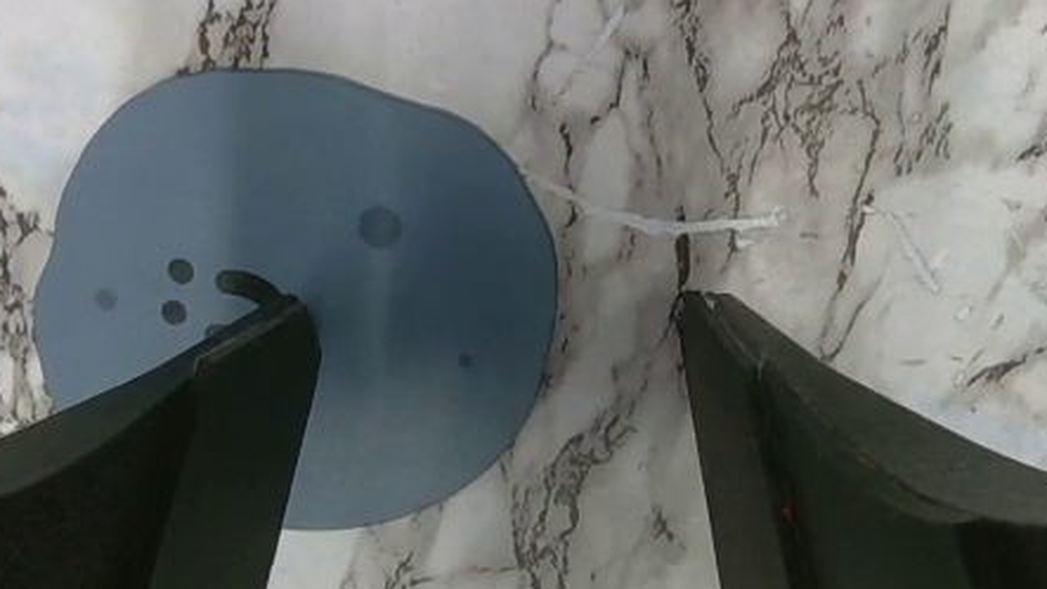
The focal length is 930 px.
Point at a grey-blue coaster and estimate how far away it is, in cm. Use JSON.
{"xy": [358, 199], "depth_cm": 14.9}
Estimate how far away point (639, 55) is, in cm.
14.3
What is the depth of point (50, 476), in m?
0.076
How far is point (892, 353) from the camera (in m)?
0.157
